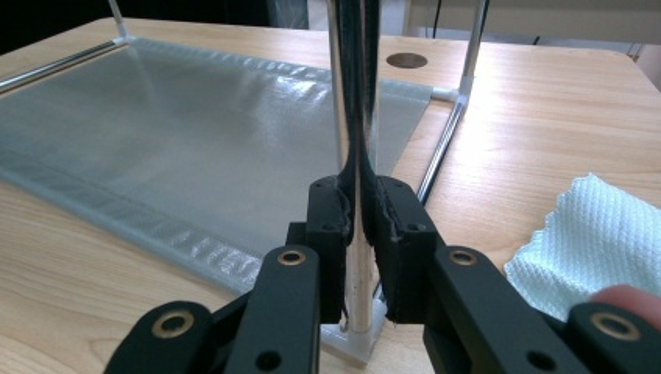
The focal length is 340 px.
measured depth of the spot at pixel 83,306	0.181 m.
distant one of the spot at pixel 502,204, the spot at pixel 259,78	The spot at pixel 259,78.
closest to lens, the spot at pixel 398,211 or the spot at pixel 303,159	The spot at pixel 398,211.
the spot at pixel 151,108 depth from viewpoint	0.343 m.
depth to the spot at pixel 482,197	0.232 m.
the spot at pixel 259,78 → the spot at pixel 303,159 length	0.166 m.
measured distance the spot at pixel 398,211 to the spot at pixel 151,108	0.337 m.
